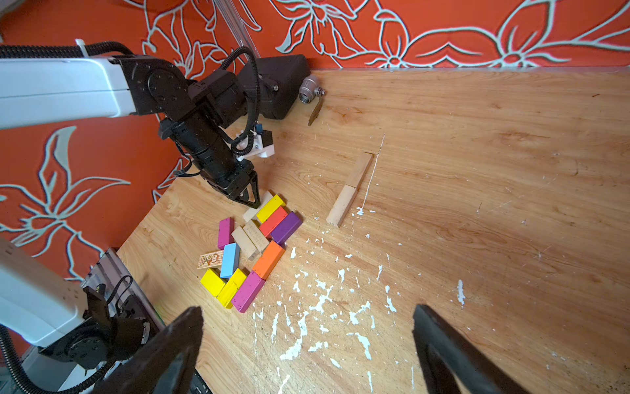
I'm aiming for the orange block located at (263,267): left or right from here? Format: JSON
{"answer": "left"}
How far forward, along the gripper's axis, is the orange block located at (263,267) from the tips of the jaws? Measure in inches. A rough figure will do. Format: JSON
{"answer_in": 9}
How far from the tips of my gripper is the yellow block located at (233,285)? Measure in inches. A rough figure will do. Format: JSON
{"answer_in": 14}
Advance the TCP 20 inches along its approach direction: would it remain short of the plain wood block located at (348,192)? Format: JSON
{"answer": false}
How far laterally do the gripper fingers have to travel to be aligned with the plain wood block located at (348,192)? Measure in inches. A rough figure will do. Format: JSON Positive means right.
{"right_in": 3}
